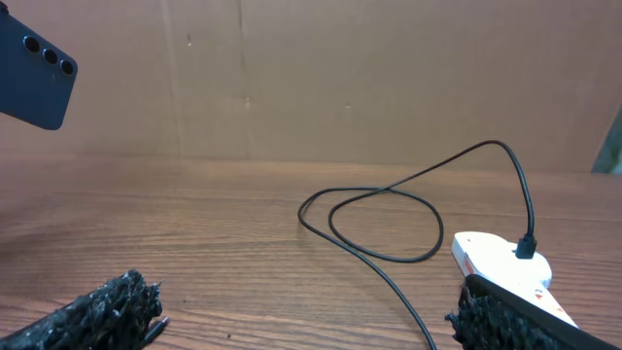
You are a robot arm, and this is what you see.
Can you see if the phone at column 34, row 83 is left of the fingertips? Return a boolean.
true

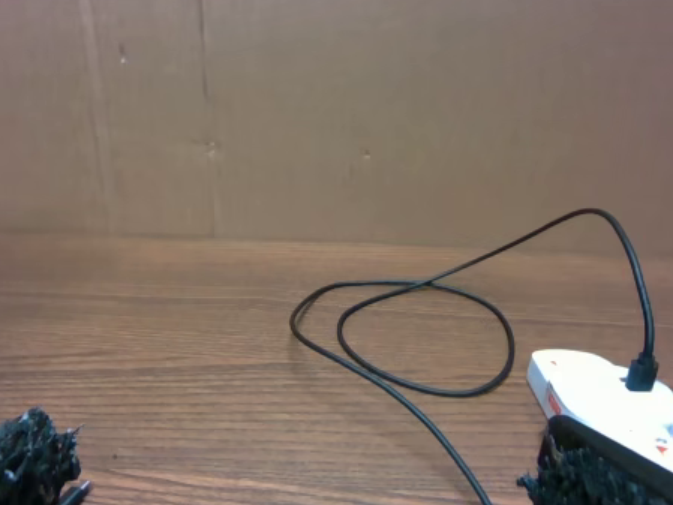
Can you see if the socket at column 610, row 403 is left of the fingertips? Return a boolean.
false

